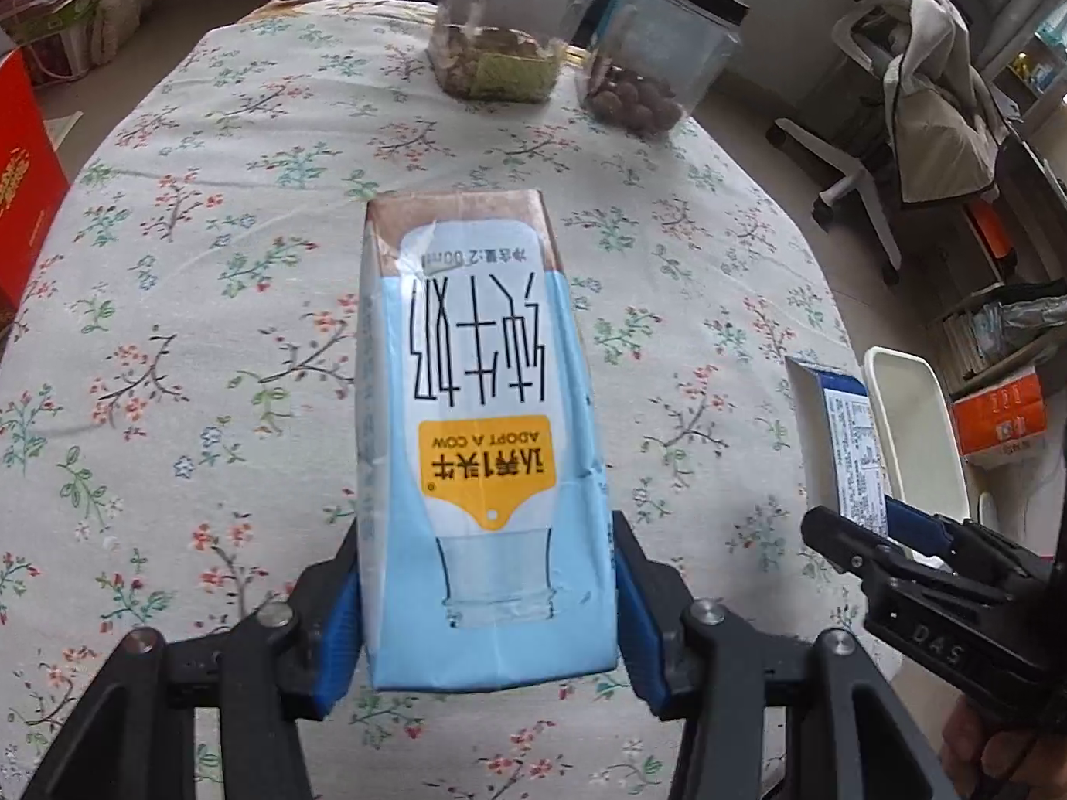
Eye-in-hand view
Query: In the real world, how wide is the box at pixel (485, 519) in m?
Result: roughly 0.046 metres
